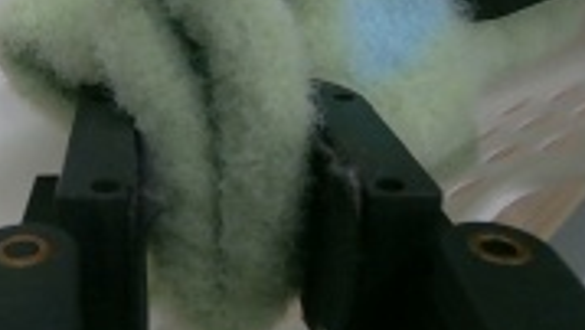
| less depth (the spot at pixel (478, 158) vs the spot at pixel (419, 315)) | the spot at pixel (419, 315) |
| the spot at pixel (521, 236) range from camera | 7.5 centimeters |
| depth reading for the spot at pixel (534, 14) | 13.1 centimeters |
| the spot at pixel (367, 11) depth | 10.1 centimeters |
